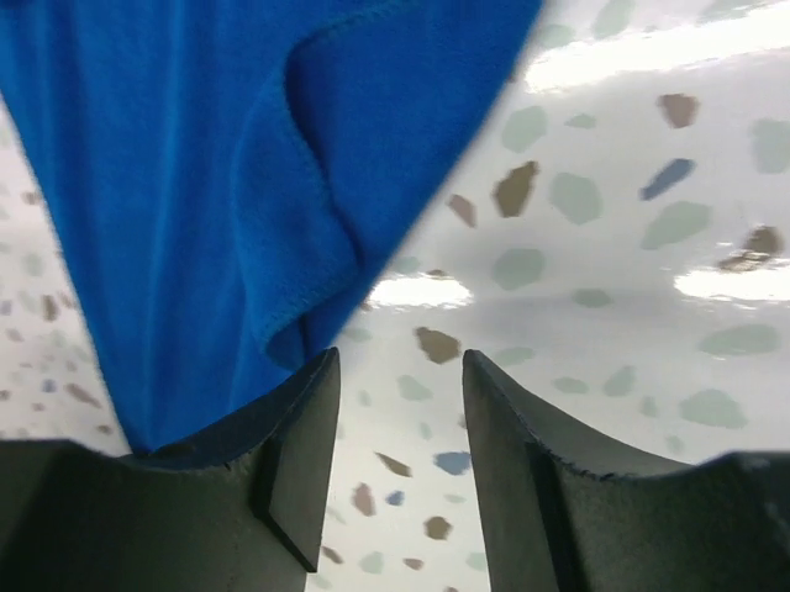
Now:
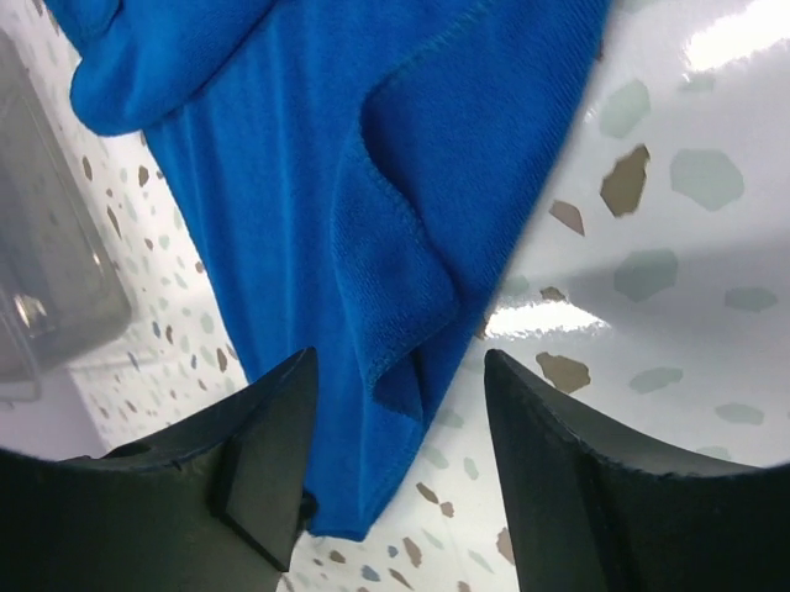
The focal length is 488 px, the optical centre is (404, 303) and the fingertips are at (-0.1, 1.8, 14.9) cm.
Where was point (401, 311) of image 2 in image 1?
[305, 269]
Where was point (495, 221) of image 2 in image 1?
[403, 196]
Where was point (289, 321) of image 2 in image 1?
[155, 269]
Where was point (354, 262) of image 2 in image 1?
[256, 213]
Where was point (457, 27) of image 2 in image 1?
[395, 4]
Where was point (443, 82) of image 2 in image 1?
[373, 52]
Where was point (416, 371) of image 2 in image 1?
[301, 328]
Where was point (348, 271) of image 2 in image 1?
[249, 222]
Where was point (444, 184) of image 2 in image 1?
[359, 152]
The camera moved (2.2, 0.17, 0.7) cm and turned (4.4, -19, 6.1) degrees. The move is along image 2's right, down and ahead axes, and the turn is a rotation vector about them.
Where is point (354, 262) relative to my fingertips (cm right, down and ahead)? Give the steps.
In image 1: (256, 213)
Lens distortion: small
Without the rotation = (256, 213) rotated by (-4.4, 19, -6.1) degrees = (416, 262)
Shift in x = 416 − 354 = 62 px
Pixels from centre = 416 − 404 = 12 px
Depth = (focal length × move right − pixels from centre × move ahead) / shift = (488 × 2.2 − 12 × 0.7) / 62 = (1073.6 − 8.4) / 62 = 1065.2 / 62 = 17.2 cm
Right of the camera = (x − centre x) × depth / focal length = (354 − 404) × 17.2 / 488 = -1.8 cm
Down from the camera = (y − centre y) × depth / focal length = (262 − 303) × 17.2 / 488 = -1.4 cm
Offset = (right, down, depth) − fingertips = (-1.8, -1.4, 17.2) − (-0.1, 1.8, 14.9) = (-1.7, -3.2, 2.3) cm
Would closing now pinch that exact spot? no
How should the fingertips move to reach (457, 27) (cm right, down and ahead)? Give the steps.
In image 1: (395, 4)
Lens distortion: small
Without the rotation = (395, 4) rotated by (-4.4, 19, -6.1) degrees = (528, 37)
Shift in x = 528 − 457 = 71 px
Pixels from centre = 528 − 404 = 124 px
Depth = (focal length × move right − pixels from centre × move ahead) / shift = (488 × 2.2 − 124 × 0.7) / 71 = (1073.6 − 86.8) / 71 = 986.8 / 71 = 13.9 cm
Right of the camera = (x − centre x) × depth / focal length = (457 − 404) × 13.9 / 488 = 1.5 cm
Down from the camera = (y − centre y) × depth / focal length = (27 − 303) × 13.9 / 488 = -7.9 cm
Offset = (right, down, depth) − fingertips = (1.5, -7.9, 13.9) − (-0.1, 1.8, 14.9) = (1.6, -9.7, -1.0) cm
Would closing now pinch that exact spot? no
